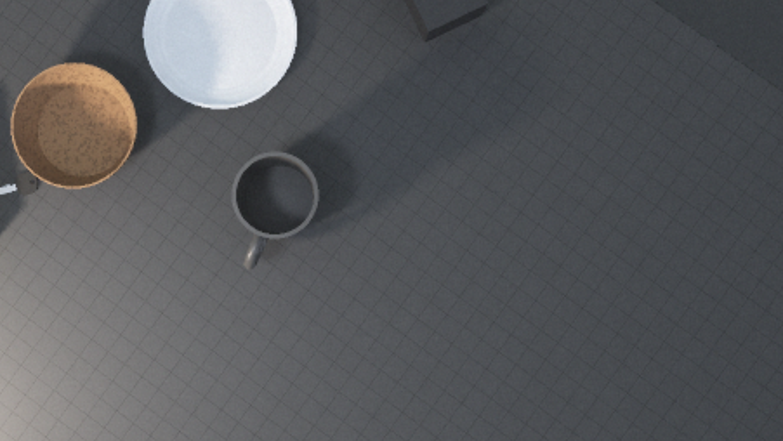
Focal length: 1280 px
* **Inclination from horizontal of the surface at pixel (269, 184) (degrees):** 0 degrees
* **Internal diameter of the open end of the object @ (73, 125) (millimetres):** 111 mm
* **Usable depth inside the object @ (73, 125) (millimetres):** 45 mm
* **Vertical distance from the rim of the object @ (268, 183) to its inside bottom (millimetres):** 77 mm
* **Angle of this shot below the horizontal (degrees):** 87 degrees
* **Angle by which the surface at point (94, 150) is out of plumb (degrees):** 90 degrees
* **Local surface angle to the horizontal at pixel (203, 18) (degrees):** 0 degrees
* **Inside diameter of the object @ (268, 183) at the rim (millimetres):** 69 mm
